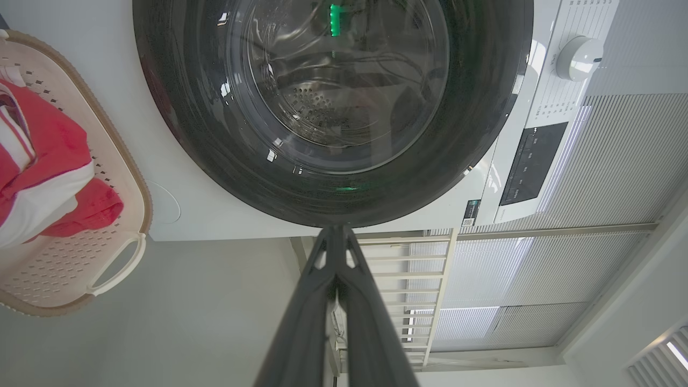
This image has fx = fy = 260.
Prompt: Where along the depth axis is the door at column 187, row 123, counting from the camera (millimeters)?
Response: 367 millimeters

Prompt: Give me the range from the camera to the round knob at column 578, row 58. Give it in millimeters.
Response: 302 millimeters

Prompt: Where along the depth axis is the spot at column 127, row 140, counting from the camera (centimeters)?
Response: 40.7 centimeters

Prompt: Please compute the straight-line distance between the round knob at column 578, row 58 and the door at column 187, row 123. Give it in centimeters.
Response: 51.8 centimeters

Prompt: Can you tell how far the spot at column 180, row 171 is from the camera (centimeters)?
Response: 42.6 centimeters

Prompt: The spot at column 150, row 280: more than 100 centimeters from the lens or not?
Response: no

